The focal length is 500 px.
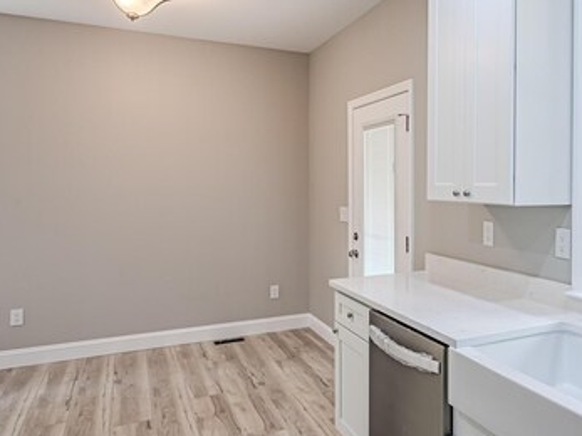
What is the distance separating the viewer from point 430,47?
231cm

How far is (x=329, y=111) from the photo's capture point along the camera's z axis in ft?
14.3

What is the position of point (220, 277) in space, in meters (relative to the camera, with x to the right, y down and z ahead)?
(-0.58, 0.52, 4.74)

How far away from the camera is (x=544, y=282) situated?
1990 mm

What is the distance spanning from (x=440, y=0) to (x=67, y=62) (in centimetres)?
319

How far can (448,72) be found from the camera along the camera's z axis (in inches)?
85.7

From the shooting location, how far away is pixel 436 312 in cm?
193

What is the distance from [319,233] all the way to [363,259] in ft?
3.09

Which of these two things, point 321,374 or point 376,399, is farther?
point 321,374

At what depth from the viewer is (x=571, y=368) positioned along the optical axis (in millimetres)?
1672

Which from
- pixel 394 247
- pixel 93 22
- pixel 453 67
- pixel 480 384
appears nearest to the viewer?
pixel 480 384

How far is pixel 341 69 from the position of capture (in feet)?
13.4

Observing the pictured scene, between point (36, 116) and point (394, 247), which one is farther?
point (36, 116)

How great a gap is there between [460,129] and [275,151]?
2850 millimetres

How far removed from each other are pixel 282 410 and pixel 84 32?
10.8 ft

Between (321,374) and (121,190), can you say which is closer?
(321,374)

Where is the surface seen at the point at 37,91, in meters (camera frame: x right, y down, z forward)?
(-1.88, -0.99, 4.26)

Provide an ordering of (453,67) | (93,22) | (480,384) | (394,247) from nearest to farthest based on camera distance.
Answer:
(480,384) < (453,67) < (394,247) < (93,22)

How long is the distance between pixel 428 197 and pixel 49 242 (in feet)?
10.5

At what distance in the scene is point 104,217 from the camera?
14.6 feet

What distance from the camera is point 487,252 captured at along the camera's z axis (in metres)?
2.39

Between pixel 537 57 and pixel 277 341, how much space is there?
135 inches

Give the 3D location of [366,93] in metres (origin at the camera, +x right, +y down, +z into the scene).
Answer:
(0.57, -0.92, 3.62)
